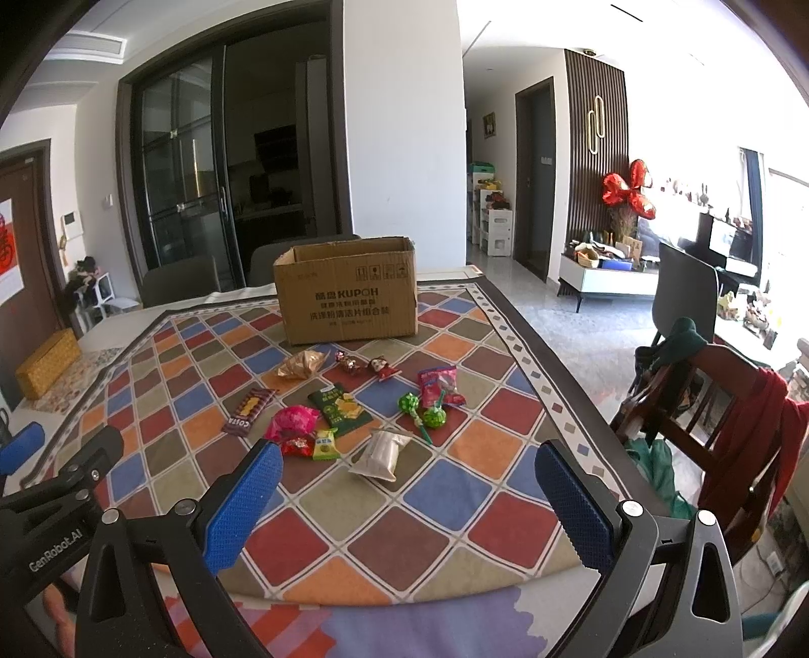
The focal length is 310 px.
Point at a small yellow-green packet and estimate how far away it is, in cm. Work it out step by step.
Pixel: (324, 444)
Opposite edges: (324, 429), (326, 460)
Size in the image = √((326 - 324)² + (460 - 429)²) = 31 px
Physical size ≈ 3.4 cm
Depth = focal length × physical size / size in the image = 310 × 3.4 / 31 = 34.0 cm
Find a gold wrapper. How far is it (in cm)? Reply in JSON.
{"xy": [299, 366], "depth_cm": 43.4}
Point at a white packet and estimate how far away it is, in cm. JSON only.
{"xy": [380, 455], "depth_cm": 29.7}
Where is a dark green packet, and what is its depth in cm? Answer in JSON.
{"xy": [338, 405], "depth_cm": 38.1}
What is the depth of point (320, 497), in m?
0.278
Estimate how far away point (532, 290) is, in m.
2.678
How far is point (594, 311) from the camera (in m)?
2.293
